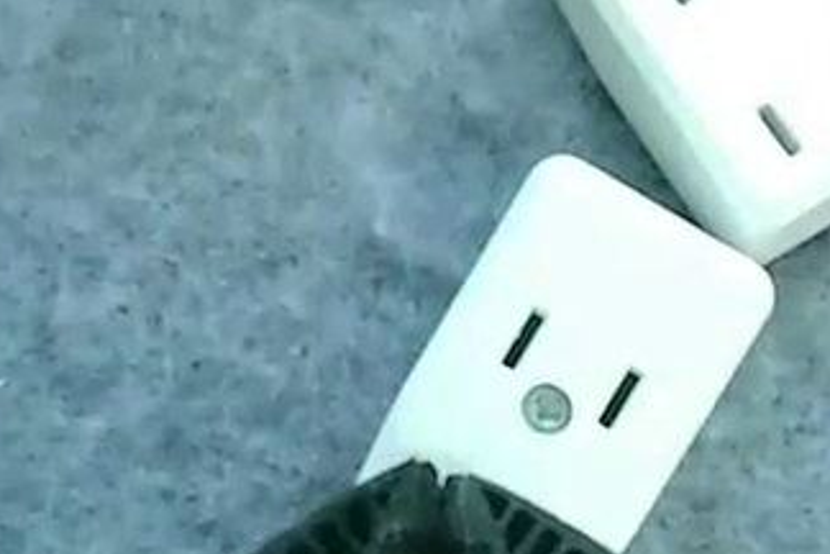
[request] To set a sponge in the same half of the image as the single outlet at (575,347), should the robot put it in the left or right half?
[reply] right
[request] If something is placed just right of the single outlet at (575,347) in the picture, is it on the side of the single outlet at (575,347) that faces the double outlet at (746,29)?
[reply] yes
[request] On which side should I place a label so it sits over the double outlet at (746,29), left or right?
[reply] right
